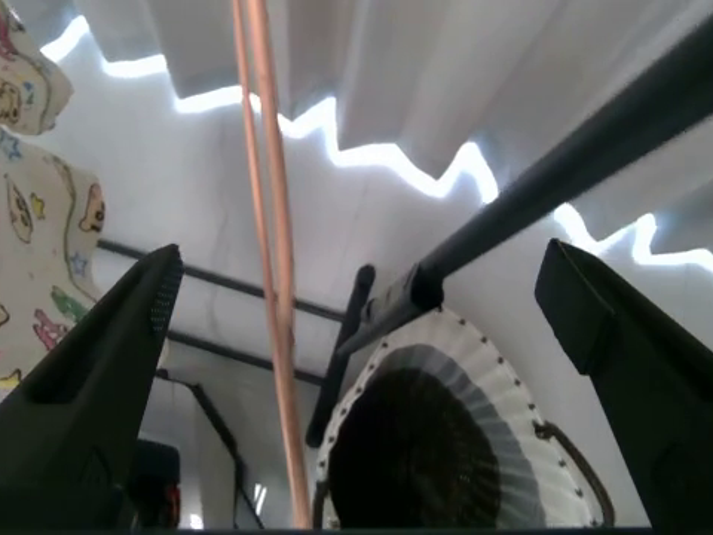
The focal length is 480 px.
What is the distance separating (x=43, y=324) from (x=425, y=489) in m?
0.907

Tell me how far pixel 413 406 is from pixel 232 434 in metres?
0.396

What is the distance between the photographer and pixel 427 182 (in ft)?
3.791

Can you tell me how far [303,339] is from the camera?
1.084 metres

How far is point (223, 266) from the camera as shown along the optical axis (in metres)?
1.088

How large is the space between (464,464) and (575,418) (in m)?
0.359

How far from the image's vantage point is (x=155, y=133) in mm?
1096

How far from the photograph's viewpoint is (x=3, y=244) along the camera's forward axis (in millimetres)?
300

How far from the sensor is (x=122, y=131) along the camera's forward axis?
3.569 feet

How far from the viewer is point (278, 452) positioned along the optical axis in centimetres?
102.8

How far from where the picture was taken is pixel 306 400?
1.057 metres

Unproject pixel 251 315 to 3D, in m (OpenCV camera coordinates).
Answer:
(-0.240, 0.110, 1.079)

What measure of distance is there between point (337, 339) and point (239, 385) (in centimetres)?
24.0

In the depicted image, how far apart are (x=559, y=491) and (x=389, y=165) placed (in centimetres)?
75.0

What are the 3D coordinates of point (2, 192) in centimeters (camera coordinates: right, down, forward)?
(-24.6, -5.2, 31.5)

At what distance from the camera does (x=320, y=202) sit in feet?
3.715

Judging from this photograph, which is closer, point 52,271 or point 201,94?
point 52,271

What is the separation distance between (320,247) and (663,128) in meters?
0.992

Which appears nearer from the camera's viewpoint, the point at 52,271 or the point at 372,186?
the point at 52,271

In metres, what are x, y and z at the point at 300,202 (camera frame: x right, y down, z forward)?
(-0.134, -0.151, 1.127)

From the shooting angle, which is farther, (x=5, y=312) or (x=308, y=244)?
(x=308, y=244)
